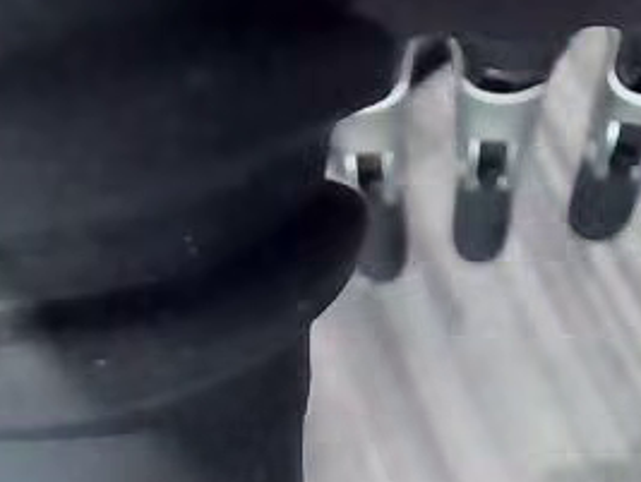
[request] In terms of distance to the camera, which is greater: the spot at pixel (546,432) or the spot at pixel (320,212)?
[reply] The spot at pixel (546,432).
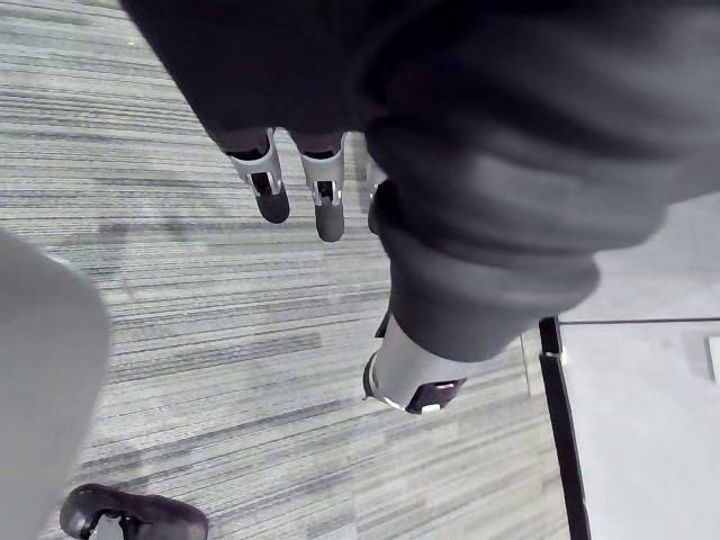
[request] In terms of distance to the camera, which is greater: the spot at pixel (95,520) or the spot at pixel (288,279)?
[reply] The spot at pixel (288,279).
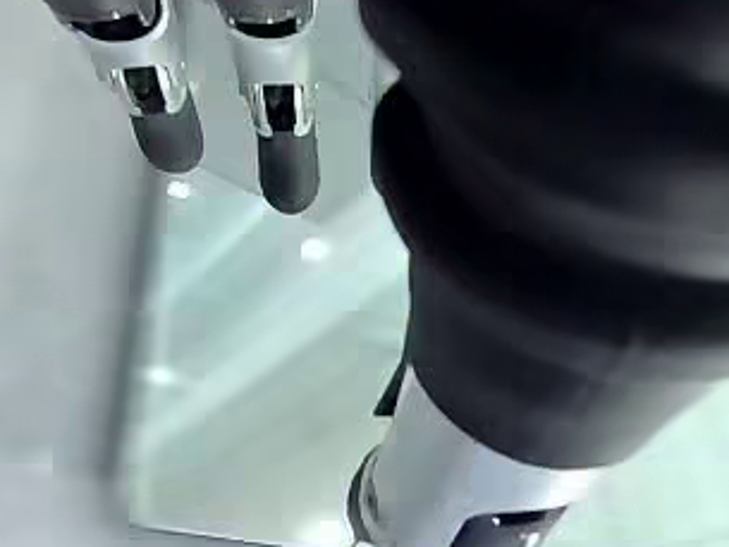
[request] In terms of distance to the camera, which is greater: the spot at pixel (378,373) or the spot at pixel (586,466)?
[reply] The spot at pixel (378,373).
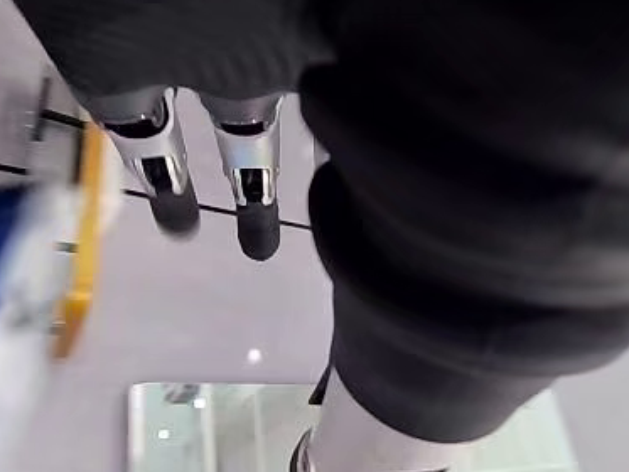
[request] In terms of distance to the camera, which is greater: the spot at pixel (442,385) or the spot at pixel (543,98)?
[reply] The spot at pixel (442,385).
